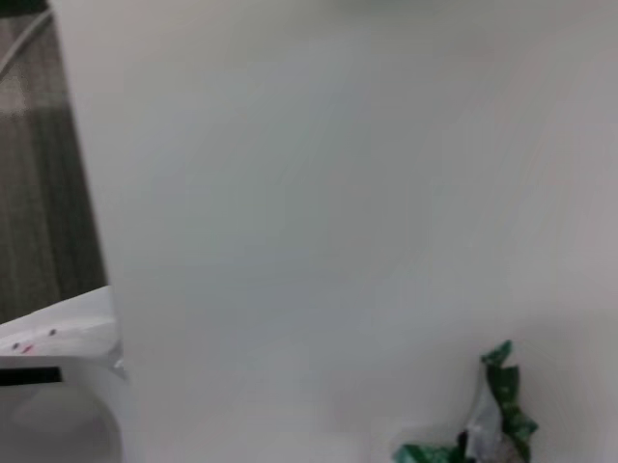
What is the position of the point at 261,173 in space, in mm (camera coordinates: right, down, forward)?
(-23, -25, 247)

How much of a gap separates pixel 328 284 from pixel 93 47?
0.521 ft

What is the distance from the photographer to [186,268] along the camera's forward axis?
24.4 centimetres

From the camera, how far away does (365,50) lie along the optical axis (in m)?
0.249

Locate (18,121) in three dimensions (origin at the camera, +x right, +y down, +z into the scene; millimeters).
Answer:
(-659, -249, 1312)

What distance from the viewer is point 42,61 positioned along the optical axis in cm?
124.1

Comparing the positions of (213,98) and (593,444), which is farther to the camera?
(213,98)

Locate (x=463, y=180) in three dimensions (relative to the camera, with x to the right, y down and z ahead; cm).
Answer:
(5.8, -2.0, 22.9)

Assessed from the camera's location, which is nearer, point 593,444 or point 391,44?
point 593,444

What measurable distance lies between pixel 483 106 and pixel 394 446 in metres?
0.135

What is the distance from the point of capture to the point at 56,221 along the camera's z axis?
125.5 cm

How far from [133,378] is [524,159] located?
0.583 feet

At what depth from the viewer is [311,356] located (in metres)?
0.226

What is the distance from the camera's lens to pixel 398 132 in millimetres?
238

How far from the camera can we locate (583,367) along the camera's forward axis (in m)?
0.206

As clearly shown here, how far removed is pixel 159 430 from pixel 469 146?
6.54 inches

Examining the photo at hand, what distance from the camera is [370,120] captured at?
0.242 metres

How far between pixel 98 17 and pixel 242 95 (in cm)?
8.5

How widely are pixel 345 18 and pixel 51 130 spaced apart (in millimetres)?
1199

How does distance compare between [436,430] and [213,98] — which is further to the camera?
[213,98]

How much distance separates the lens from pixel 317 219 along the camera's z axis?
23.7 cm
